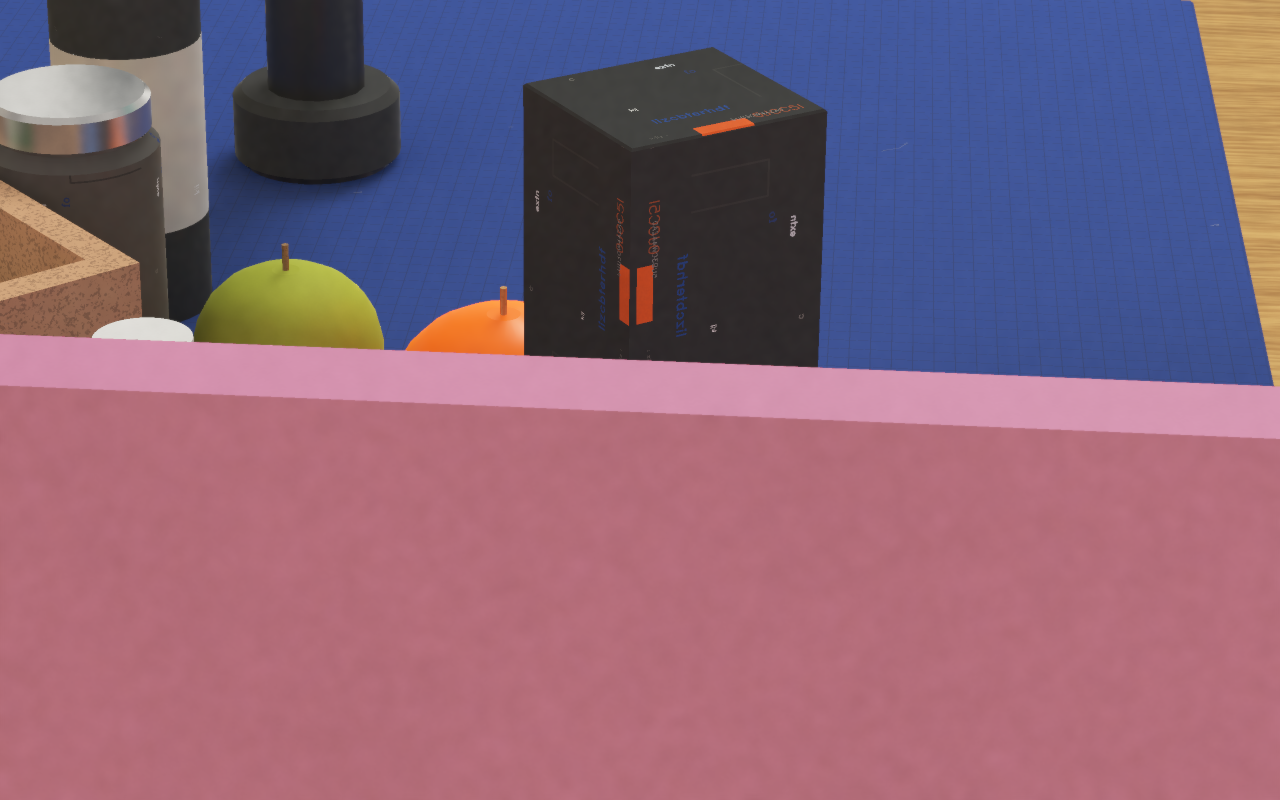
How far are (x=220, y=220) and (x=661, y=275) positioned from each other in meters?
0.476

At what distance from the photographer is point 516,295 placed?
146.9 cm

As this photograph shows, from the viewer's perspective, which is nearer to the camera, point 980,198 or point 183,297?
point 183,297

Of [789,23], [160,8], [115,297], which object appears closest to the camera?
[115,297]

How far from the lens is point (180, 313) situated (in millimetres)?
1440

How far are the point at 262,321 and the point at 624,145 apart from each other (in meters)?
0.262

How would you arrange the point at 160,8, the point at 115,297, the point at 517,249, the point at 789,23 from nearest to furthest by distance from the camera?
the point at 115,297 → the point at 160,8 → the point at 517,249 → the point at 789,23

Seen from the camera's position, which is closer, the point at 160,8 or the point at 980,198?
the point at 160,8

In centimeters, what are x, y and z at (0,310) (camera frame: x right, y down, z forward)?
(-20.9, -2.9, 116.2)

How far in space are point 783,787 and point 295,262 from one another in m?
0.755

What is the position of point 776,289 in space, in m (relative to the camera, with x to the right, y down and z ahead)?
(0.043, -0.035, 1.130)

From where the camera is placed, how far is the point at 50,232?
1.213 m

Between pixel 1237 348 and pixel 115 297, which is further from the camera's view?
pixel 1237 348

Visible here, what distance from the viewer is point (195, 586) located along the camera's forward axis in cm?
59.2

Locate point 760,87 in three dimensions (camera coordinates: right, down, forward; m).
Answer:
(0.038, -0.100, 1.130)

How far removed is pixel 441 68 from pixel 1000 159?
11.15 inches

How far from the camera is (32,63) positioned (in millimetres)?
1715

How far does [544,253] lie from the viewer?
3.753 feet

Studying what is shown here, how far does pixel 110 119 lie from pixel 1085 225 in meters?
0.480

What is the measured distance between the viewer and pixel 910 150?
1.624 metres

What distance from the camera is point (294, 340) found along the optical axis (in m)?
1.301

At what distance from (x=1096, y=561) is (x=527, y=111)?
22.76 inches

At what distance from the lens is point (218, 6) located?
1.794 m
